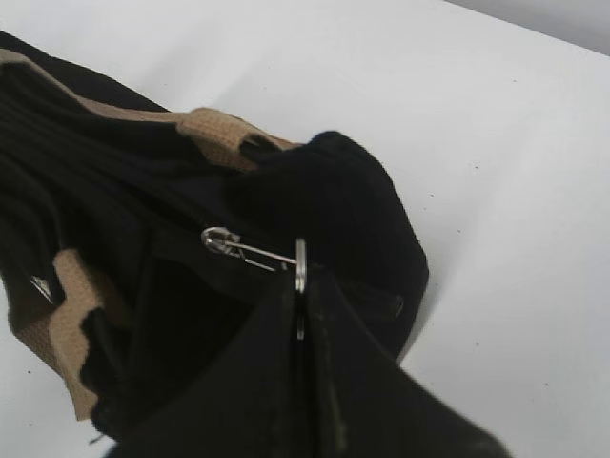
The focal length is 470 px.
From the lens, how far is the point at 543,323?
26.7 centimetres

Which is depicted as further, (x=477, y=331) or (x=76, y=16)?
(x=76, y=16)

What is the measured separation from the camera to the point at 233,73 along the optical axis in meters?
0.417

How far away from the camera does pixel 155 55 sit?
0.453m

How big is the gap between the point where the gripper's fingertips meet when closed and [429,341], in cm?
18.7

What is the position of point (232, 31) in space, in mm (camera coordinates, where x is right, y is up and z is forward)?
(-70, 168, 439)

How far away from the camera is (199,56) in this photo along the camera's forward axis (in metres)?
0.437

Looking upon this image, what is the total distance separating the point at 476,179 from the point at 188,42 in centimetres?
30.0

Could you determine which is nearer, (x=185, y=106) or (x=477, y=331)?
(x=477, y=331)

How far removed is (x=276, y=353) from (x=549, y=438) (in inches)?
9.23

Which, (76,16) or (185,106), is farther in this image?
(76,16)

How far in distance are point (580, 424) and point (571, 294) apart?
0.068 meters

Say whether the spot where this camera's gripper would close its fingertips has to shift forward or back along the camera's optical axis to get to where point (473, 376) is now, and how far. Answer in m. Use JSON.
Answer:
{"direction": "forward", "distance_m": 0.150}

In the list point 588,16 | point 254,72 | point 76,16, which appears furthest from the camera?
point 76,16

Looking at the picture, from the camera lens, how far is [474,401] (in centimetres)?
26.6

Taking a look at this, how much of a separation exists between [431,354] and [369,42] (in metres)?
0.246

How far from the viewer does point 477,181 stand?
307mm

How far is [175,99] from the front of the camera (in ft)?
1.368

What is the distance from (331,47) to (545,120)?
7.01 inches

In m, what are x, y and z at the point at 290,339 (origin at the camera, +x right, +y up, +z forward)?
(-0.003, -0.024, 0.088)

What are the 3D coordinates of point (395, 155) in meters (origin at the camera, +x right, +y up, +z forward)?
(0.063, 0.040, 0.333)

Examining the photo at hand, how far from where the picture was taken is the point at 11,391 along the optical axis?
0.354 metres

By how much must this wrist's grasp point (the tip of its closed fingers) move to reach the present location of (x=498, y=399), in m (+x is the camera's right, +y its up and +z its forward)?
(0.108, -0.079, 0.142)

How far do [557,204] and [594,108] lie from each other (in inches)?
2.89

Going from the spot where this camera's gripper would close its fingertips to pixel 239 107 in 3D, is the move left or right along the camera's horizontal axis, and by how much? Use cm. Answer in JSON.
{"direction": "left", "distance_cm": 5.6}

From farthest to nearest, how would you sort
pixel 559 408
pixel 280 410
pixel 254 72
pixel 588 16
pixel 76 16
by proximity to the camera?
pixel 76 16, pixel 254 72, pixel 588 16, pixel 559 408, pixel 280 410

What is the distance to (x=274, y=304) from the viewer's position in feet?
0.322
